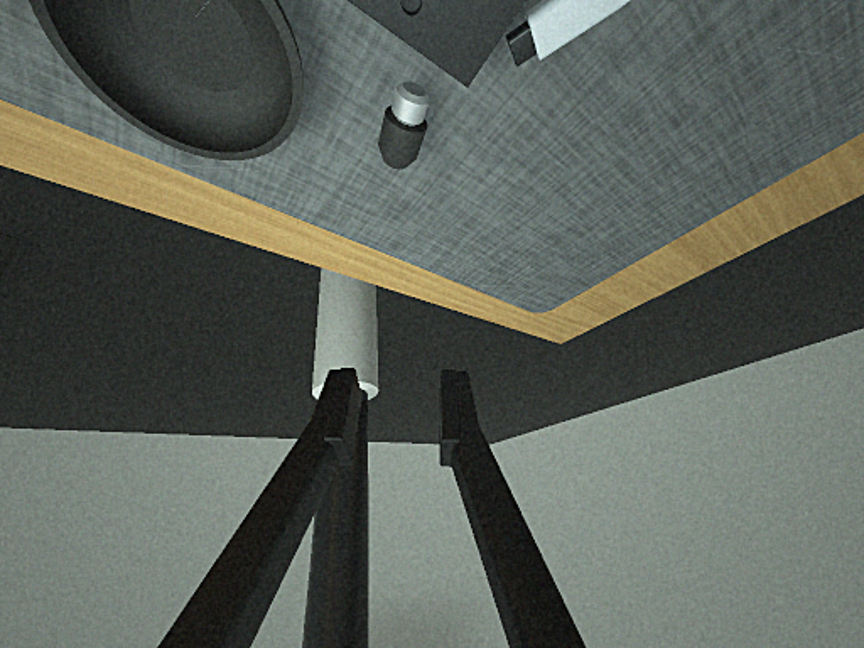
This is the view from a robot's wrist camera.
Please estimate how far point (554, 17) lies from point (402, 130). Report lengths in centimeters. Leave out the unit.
7.6
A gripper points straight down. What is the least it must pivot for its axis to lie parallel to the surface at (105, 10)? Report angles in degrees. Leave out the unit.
62
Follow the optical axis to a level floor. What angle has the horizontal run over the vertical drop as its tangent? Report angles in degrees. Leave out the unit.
60
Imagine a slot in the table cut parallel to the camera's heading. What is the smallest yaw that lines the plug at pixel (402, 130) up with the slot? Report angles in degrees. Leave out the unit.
22
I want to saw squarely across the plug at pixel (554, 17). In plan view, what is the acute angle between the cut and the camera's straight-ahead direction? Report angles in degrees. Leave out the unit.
31
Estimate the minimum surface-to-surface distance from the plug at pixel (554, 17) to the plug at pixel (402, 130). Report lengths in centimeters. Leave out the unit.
4.0
